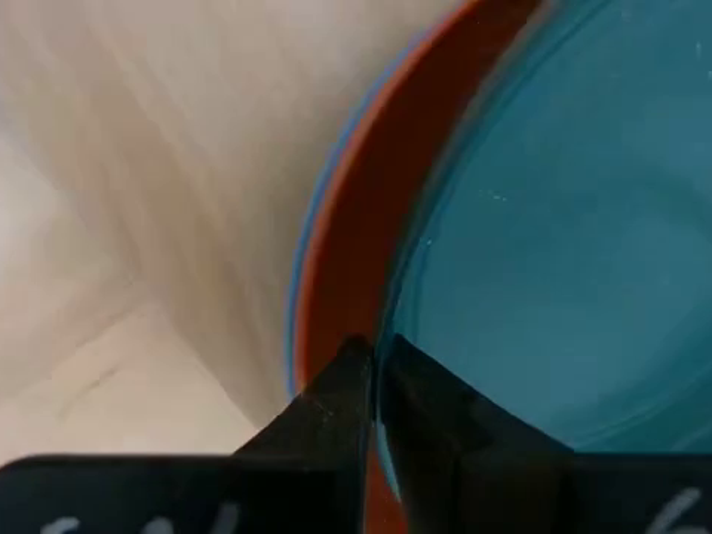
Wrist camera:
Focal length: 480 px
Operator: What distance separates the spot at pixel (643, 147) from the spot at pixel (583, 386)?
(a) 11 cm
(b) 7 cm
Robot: (b) 7 cm
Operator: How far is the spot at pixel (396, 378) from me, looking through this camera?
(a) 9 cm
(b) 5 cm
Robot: (a) 9 cm
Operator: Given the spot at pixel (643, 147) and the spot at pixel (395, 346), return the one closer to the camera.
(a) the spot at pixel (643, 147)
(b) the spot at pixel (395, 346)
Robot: (b) the spot at pixel (395, 346)
